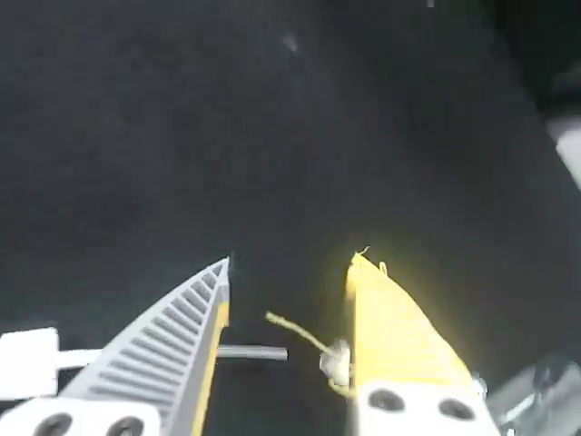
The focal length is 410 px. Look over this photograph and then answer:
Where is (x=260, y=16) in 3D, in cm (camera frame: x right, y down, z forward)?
(-1.1, -11.8, 25.0)

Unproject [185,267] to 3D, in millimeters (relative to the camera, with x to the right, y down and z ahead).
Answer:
(-45, 26, 196)

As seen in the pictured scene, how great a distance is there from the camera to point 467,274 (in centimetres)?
27.6

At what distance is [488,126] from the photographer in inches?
12.70

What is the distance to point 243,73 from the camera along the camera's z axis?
0.23 metres

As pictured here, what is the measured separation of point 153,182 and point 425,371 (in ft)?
0.50

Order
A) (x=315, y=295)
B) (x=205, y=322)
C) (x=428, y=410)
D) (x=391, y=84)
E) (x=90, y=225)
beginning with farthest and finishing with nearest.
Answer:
1. (x=391, y=84)
2. (x=315, y=295)
3. (x=90, y=225)
4. (x=205, y=322)
5. (x=428, y=410)

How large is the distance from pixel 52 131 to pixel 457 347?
254 mm

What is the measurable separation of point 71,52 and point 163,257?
10.7cm

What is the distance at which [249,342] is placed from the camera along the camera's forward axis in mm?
201

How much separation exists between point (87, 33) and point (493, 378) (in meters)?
0.31

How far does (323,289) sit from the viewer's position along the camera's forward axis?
0.741 feet

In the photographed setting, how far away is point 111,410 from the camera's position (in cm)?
7.0

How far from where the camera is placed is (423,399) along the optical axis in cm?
7.6

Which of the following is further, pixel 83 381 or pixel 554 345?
pixel 554 345

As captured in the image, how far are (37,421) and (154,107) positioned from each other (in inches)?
6.59

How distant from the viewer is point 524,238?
311 mm

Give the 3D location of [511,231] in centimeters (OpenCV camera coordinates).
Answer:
(17.1, 1.4, 30.6)

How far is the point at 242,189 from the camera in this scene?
0.22 meters

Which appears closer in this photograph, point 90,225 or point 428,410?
point 428,410

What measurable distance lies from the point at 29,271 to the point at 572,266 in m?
0.37

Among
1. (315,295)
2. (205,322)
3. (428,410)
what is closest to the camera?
(428,410)

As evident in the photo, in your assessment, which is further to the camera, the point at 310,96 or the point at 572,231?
the point at 572,231
